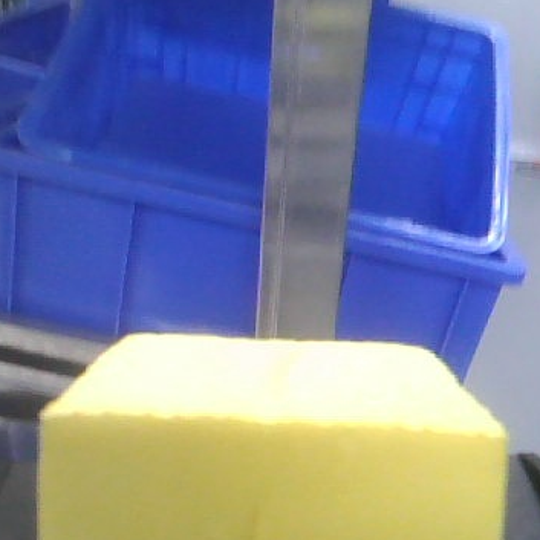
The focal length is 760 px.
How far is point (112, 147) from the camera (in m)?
0.79
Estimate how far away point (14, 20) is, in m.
1.11
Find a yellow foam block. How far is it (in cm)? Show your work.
Position in the image: (273, 514)
Opposite edges: (40, 514), (502, 514)
Apparent size = 502 - 40 = 462 px
Actual size: about 4.9 cm
Depth = focal length * actual size / apparent size = 760 * 4.9 / 462 = 8.1 cm
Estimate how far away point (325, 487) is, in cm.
7.8
